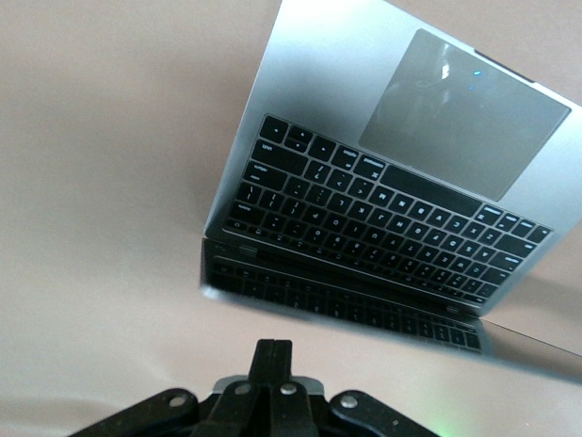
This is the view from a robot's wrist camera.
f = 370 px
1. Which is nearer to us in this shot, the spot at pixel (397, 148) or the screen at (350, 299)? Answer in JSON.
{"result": "spot at pixel (397, 148)"}
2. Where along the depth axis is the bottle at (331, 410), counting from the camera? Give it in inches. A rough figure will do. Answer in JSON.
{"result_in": null}
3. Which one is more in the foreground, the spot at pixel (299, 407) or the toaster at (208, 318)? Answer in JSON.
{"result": null}
